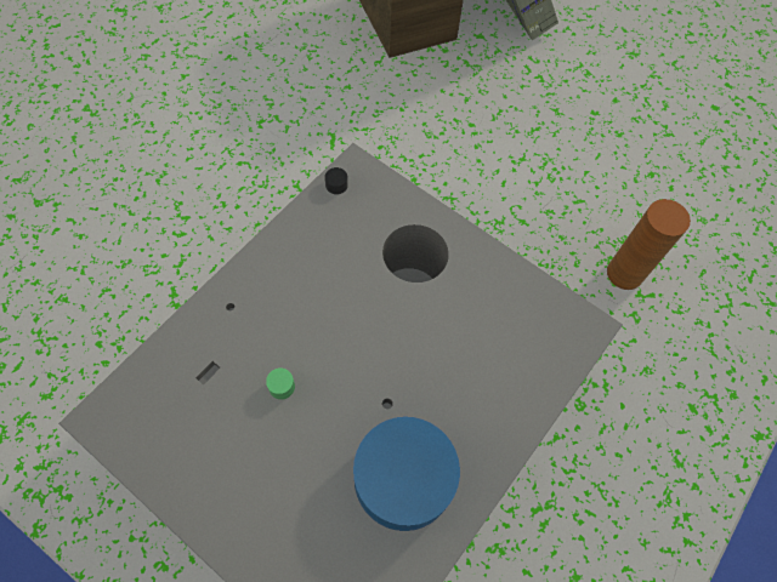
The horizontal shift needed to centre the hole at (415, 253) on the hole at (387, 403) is 8.1cm.
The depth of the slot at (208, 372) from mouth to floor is 0.5cm.
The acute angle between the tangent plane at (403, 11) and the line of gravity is 0 degrees.
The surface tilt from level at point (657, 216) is 0 degrees.
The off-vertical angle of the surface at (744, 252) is 90 degrees.
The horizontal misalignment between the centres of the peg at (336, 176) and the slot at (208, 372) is 12.0cm.
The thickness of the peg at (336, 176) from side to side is 1.2cm.
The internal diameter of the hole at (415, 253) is 3.4cm.
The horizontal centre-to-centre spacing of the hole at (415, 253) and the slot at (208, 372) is 11.8cm.
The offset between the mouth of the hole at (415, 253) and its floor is 4.9cm.
